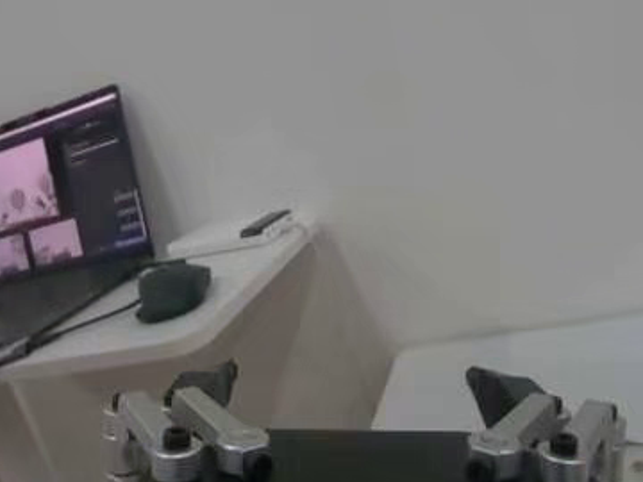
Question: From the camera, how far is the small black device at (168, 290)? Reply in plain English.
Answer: It's 544 millimeters away.

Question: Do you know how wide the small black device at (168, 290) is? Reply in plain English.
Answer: My estimate is 61 millimeters.

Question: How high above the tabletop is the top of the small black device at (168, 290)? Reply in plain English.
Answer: Its top is 247 millimeters up.

